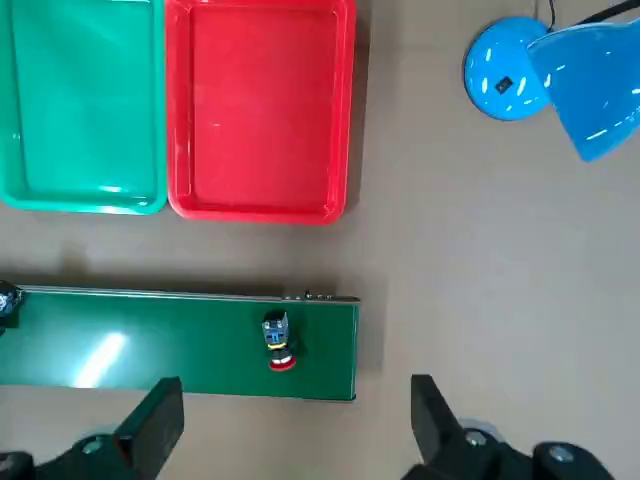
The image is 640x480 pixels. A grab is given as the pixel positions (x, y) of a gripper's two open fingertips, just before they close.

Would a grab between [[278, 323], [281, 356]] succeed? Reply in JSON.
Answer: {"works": false, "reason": "too_narrow"}

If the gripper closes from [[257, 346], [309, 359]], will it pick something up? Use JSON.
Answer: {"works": true}

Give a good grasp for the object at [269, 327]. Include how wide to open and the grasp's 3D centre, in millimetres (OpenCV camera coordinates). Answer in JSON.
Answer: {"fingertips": [[262, 341], [296, 338]], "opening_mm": 50, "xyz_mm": [-60, 142, 558]}

